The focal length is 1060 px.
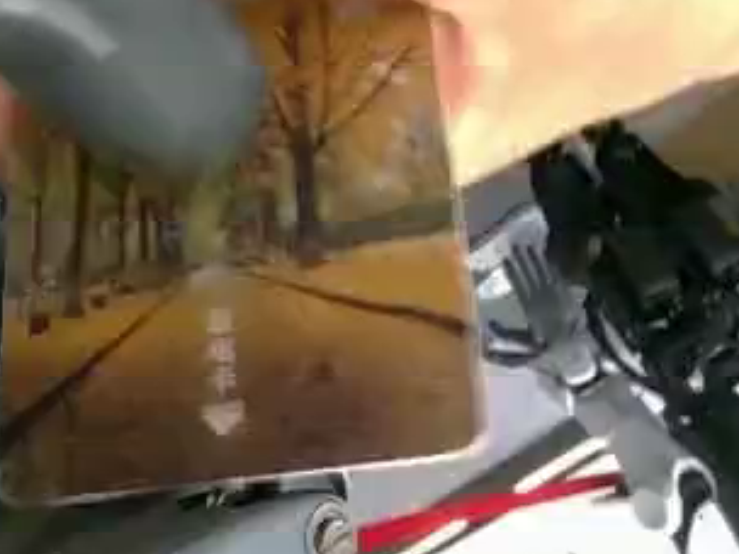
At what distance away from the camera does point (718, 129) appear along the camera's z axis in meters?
2.792

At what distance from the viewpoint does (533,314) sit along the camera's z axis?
73.50 inches

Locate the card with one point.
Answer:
(234, 263)

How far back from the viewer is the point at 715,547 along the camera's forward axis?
1.638m

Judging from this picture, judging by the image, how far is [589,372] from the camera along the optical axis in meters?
1.786
